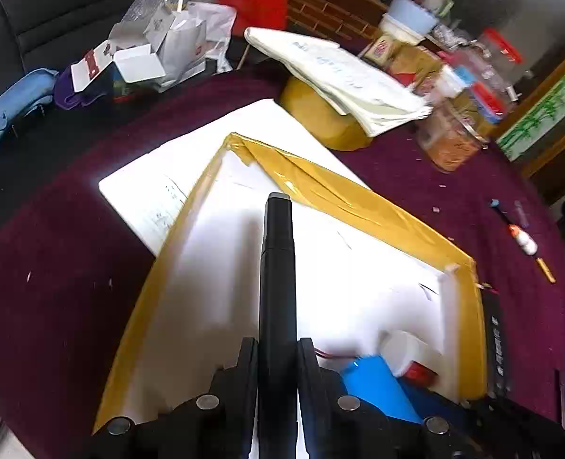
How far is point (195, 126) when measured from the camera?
0.223 metres

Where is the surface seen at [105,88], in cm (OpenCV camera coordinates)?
(-43.4, -37.3, 57.4)

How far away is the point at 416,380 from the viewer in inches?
5.59

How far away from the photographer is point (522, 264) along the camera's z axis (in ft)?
1.188

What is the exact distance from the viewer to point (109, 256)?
0.487 ft

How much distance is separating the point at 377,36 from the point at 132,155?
379 mm

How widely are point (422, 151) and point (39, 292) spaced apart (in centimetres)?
44.1

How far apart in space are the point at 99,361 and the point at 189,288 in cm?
6.5

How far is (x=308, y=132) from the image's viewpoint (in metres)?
0.271

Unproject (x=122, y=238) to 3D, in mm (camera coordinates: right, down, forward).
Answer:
(-96, 3, 157)

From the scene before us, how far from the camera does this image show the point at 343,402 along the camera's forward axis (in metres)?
0.075

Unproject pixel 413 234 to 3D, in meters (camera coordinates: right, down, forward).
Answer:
(0.105, 0.002, 0.217)

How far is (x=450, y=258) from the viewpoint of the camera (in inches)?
8.87

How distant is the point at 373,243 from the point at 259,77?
0.216 metres

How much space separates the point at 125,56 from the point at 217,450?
0.787 meters

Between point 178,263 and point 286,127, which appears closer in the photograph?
point 178,263

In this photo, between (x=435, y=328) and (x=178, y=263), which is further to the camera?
(x=435, y=328)

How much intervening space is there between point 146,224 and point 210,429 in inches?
5.17

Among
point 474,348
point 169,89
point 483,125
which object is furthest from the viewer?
point 169,89

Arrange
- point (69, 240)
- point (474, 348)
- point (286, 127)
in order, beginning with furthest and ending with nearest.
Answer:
1. point (286, 127)
2. point (474, 348)
3. point (69, 240)

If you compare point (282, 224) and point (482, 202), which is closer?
point (282, 224)

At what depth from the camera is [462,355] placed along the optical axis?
0.606 ft

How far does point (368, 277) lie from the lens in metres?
0.209
